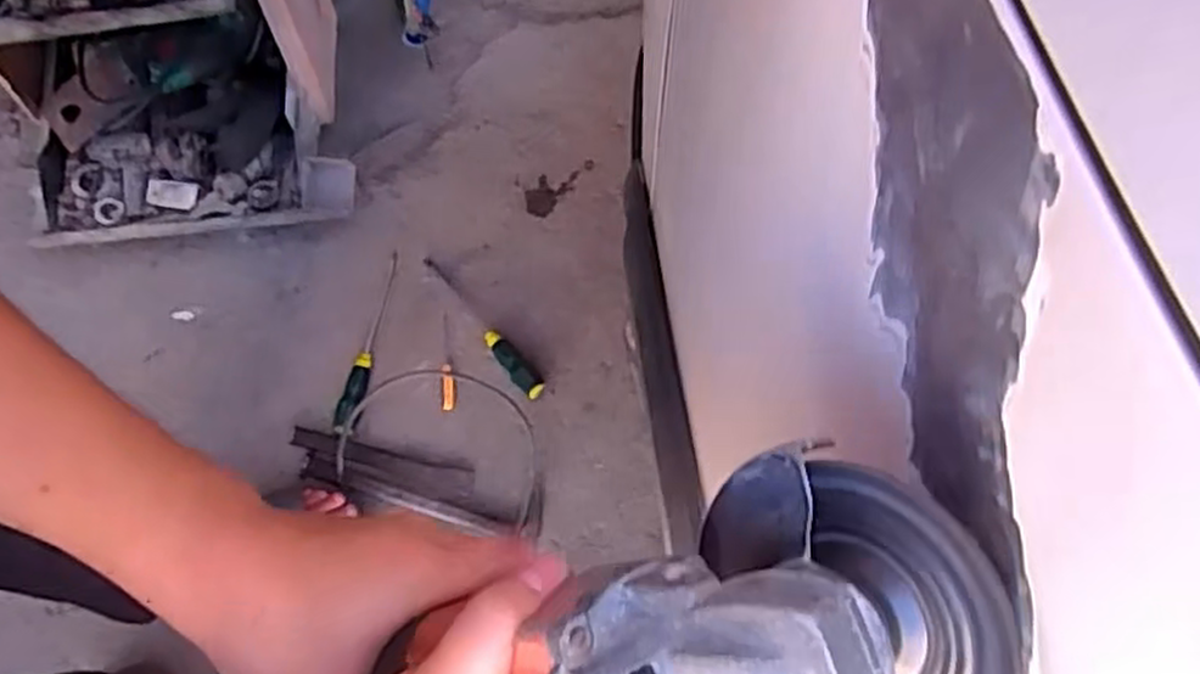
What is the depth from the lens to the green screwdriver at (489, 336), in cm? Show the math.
Edges: (423, 259), (541, 394)
Actual size across the line of sight ≈ 23.4 cm
Apparent size = √((541 − 423)² + (394 − 259)²) = 179 px
Focal length ≈ 890 px
Depth = focal length × actual size / apparent size = 890 × 23.4 / 179 = 116.3 cm
